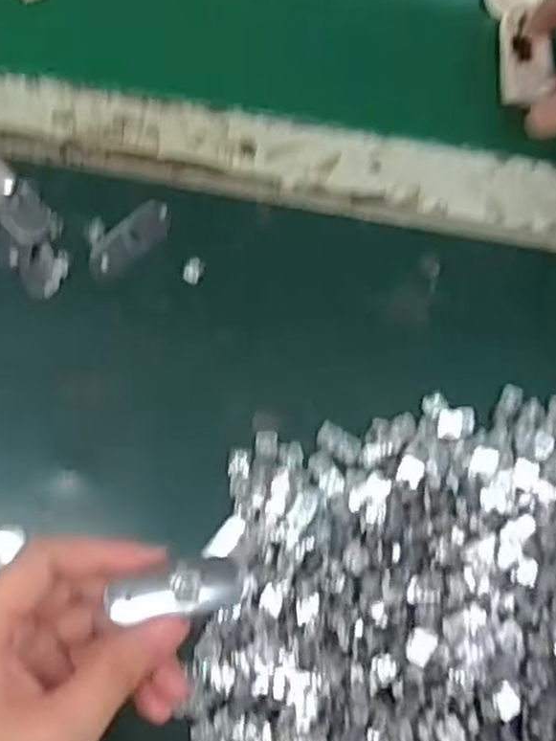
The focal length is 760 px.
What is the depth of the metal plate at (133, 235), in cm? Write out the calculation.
Edge pixels: (90, 270), (168, 211)
Real size ≈ 5.0 cm
Size in pixels = sqrt((168 - 90)^2 + (270 - 211)^2) = 98 px
Distance = focal length * real size / size in pixels = 760 * 5.0 / 98 = 38.8 cm
